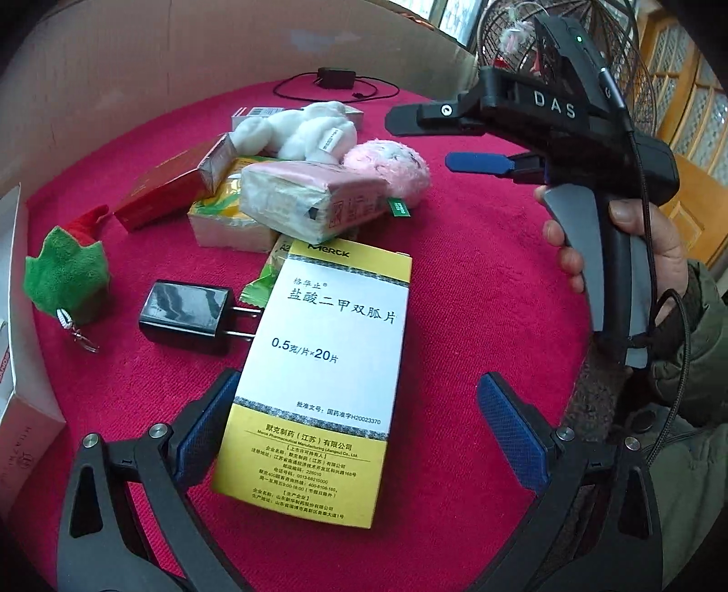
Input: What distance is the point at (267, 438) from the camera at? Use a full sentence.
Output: The point at (267, 438) lies at roughly 76 mm from the camera.
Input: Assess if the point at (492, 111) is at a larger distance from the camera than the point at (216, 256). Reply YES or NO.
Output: NO
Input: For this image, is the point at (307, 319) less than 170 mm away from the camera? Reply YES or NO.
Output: YES
